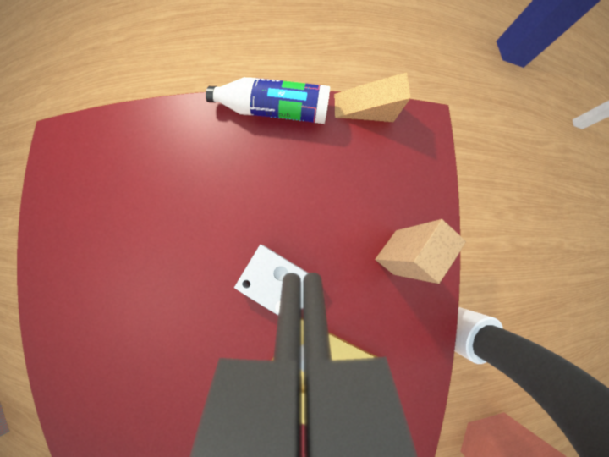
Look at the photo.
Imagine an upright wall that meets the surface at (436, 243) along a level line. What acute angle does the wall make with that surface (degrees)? 90
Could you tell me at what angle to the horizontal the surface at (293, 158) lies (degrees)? 0
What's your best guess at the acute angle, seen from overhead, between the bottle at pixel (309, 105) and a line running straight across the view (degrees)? 8
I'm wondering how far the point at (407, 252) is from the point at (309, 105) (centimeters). 26.1
